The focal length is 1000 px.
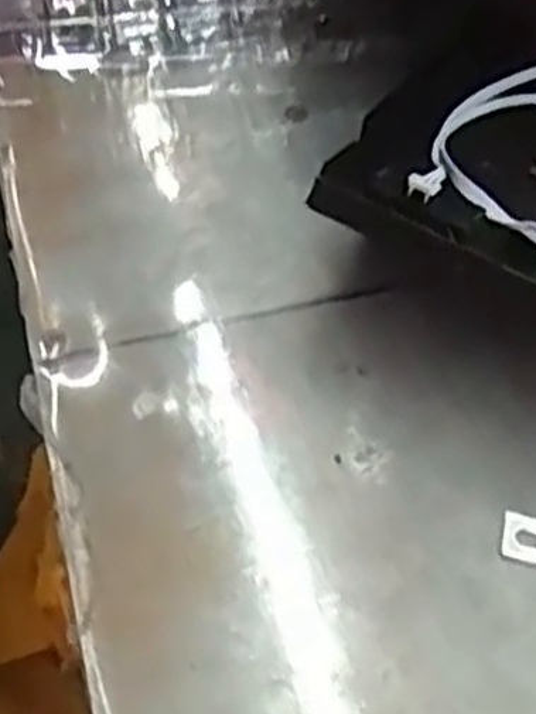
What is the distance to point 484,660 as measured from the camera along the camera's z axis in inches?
14.30

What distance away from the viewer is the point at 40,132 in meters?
0.491

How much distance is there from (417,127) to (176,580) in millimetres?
221

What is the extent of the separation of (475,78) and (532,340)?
4.86 inches

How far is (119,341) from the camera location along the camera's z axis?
0.421 m

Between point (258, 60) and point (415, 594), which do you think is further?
point (258, 60)

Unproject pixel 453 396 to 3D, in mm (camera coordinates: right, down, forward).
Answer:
(75, 16, 418)

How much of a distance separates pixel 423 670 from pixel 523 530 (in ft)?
0.210

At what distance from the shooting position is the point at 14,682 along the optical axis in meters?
1.058

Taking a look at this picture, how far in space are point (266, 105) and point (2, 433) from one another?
78.5 cm

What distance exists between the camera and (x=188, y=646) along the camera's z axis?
355mm

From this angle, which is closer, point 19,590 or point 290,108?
point 290,108

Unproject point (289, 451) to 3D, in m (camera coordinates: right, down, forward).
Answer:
(0.008, 0.036, 0.395)

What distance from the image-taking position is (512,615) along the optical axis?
371 mm

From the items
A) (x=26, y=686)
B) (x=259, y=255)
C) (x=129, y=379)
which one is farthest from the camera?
(x=26, y=686)

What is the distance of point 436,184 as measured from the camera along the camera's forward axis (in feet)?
1.245

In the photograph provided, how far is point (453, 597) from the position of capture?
37.5 centimetres

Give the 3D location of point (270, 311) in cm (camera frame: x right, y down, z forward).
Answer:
(0.1, -2.0, 43.5)

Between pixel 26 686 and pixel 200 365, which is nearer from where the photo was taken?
pixel 200 365

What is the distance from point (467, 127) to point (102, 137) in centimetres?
17.9

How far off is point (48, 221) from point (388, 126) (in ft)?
0.539

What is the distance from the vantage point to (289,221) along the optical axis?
1.531ft

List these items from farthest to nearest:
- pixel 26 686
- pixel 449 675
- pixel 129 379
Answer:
pixel 26 686 → pixel 129 379 → pixel 449 675
